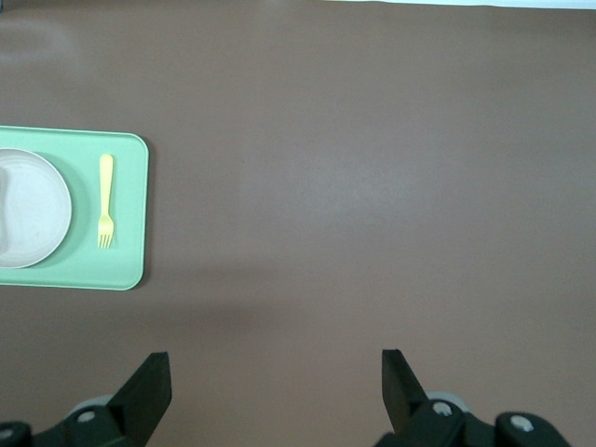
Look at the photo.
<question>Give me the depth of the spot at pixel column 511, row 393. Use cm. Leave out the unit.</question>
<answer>63.9</answer>
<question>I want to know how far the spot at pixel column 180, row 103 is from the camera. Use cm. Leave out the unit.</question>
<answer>61.4</answer>
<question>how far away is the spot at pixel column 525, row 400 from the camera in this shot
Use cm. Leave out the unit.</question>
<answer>64.1</answer>
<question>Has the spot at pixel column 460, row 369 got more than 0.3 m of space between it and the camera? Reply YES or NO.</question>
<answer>YES.</answer>
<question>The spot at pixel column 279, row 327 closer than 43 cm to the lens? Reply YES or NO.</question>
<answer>NO.</answer>
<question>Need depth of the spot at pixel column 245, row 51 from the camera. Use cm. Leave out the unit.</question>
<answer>61.5</answer>
